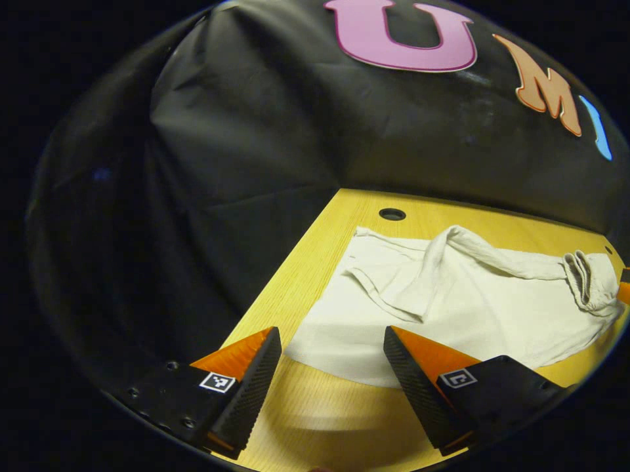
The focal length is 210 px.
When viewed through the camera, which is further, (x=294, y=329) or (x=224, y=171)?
(x=224, y=171)

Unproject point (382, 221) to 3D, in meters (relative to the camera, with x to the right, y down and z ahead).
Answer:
(0.123, -0.031, 0.369)

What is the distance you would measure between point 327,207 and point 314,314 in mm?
295

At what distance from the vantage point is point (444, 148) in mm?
336

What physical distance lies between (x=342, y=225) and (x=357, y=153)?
0.637 ft

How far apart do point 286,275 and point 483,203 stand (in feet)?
1.63

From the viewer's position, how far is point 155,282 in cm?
42.3

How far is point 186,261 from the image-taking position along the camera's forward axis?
0.49 m

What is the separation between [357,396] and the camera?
11.3 cm

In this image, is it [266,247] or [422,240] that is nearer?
[422,240]

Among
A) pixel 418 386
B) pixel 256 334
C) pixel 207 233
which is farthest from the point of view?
pixel 207 233

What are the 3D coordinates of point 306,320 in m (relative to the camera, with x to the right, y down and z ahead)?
(-0.010, 0.092, 0.188)

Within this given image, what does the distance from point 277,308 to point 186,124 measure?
471mm

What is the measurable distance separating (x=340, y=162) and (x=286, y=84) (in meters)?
0.24

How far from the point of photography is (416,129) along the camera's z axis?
0.33m

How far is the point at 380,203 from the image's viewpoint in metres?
0.43

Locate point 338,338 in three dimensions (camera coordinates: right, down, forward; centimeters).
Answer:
(1.9, 10.3, 16.4)

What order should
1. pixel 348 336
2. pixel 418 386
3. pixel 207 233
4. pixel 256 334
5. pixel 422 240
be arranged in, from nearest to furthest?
pixel 418 386
pixel 256 334
pixel 348 336
pixel 422 240
pixel 207 233

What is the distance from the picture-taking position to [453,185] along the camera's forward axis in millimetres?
394

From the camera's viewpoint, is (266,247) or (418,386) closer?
(418,386)

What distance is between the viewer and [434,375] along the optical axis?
6.5 centimetres

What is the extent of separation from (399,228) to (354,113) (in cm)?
27.1

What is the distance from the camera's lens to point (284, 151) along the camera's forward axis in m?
0.42
